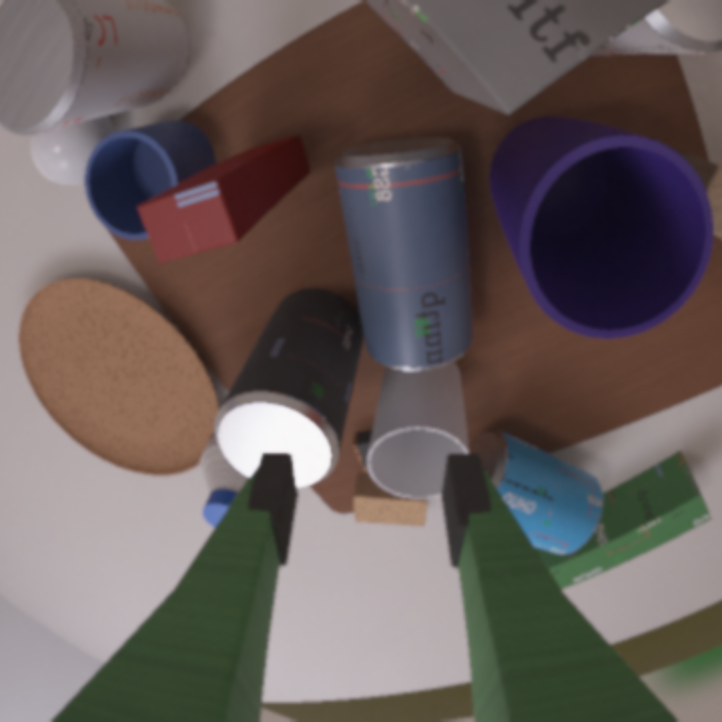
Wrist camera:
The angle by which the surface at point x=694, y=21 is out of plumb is 90 degrees.
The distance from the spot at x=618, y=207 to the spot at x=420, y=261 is 123 millimeters.
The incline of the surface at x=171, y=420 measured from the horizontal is 0 degrees.
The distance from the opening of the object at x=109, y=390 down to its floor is 13 millimeters.
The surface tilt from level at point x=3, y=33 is 0 degrees.
